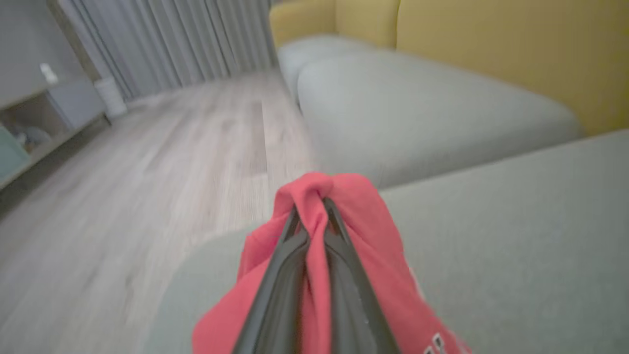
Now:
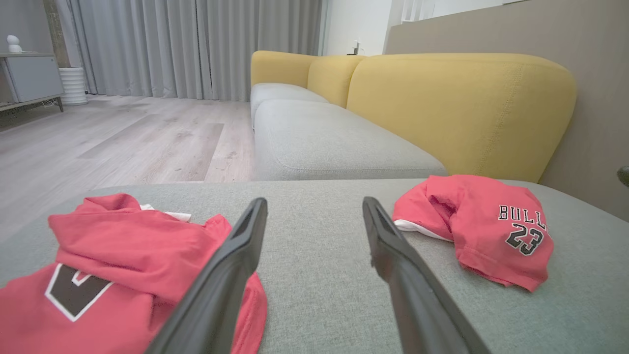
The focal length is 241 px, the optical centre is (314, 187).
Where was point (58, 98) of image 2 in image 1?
[103, 114]
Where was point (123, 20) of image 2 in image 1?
[132, 14]
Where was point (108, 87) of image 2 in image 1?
[140, 87]
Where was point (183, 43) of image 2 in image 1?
[195, 21]
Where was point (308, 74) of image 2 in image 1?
[336, 15]
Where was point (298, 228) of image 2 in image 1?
[497, 291]
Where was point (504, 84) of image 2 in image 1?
out of view
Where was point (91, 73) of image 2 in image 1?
[121, 79]
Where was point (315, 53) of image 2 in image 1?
out of view
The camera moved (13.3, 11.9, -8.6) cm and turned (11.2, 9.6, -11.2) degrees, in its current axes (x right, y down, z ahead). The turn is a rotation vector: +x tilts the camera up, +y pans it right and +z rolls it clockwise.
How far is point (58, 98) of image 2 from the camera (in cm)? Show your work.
In image 1: (103, 114)
Lens distortion: too large to triangulate
Depth by eye ≈ 203.7 cm
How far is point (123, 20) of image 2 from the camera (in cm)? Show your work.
In image 1: (132, 14)
Lens distortion: too large to triangulate
Depth by eye ≈ 266.6 cm
